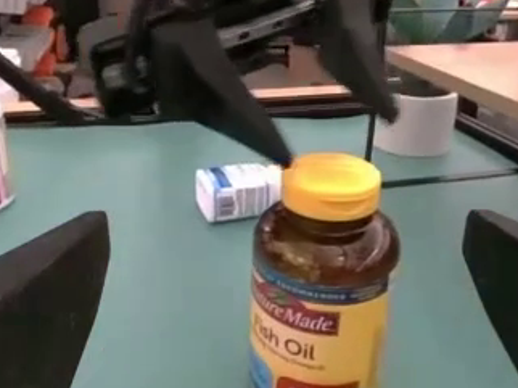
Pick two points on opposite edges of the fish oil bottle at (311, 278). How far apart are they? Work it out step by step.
True span: about 6.4 cm
Endpoints: (251, 276), (388, 281)
Span in pixels = sqrt((388 - 251)^2 + (281 - 276)^2) = 137 px
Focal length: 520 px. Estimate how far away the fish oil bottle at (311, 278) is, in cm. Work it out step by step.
Depth = focal length * true span / span in pixels = 520 * 6.4 / 137 = 24.3 cm
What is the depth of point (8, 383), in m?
0.07
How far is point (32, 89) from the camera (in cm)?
62.9
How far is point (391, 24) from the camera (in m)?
0.58
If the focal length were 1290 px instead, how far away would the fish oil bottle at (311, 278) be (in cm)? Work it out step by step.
Depth = focal length * true span / span in pixels = 1290 * 6.4 / 137 = 60.3 cm
